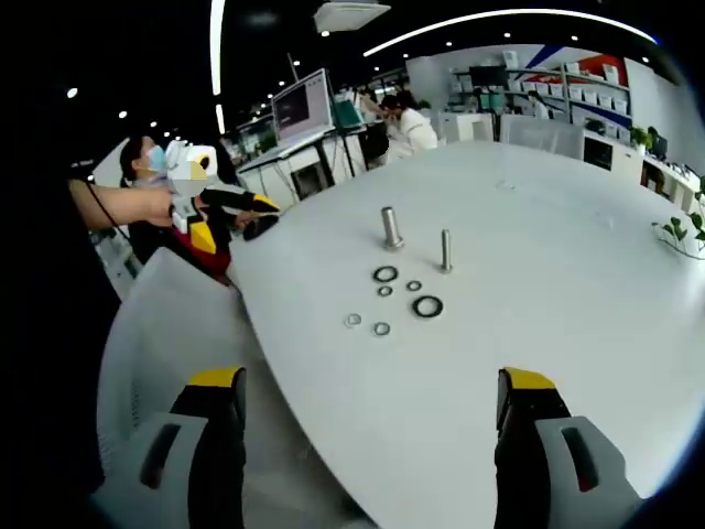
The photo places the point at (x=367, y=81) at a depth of 3.197 m.
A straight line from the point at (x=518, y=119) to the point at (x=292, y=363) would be 1.238 m long.
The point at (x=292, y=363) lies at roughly 0.235 m from the camera.
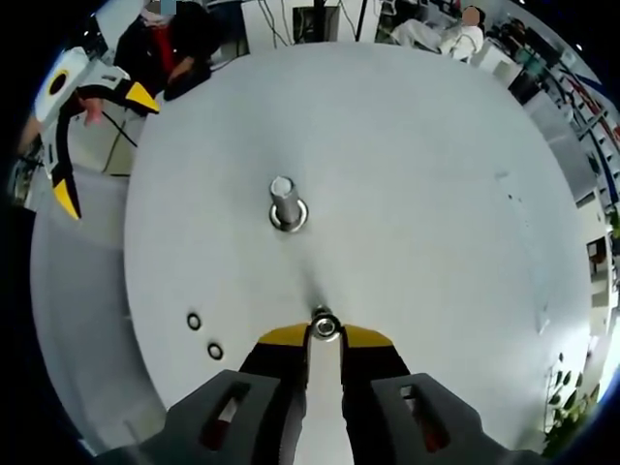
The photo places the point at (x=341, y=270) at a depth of 0.187 m.
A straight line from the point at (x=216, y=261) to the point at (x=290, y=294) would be 0.081 m long.
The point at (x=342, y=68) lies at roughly 0.278 m from the camera.
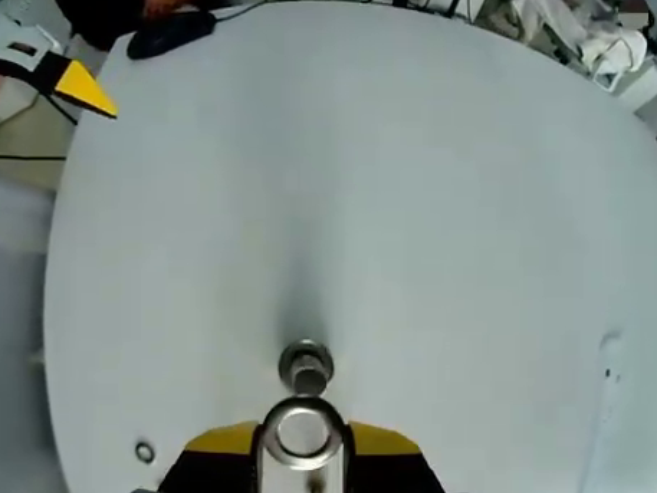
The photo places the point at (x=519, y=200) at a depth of 0.250 m.
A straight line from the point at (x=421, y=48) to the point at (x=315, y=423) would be 0.398 m long.
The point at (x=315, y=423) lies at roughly 0.185 m from the camera.
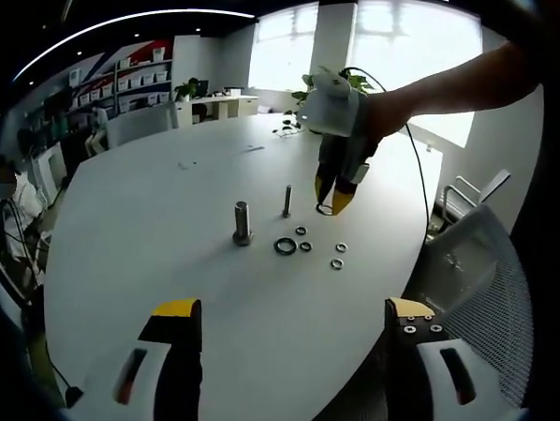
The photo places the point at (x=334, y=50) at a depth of 2.013 m.
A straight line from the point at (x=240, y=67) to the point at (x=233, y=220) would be 4.480 m long.
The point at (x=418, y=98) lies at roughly 0.185 m from the camera.
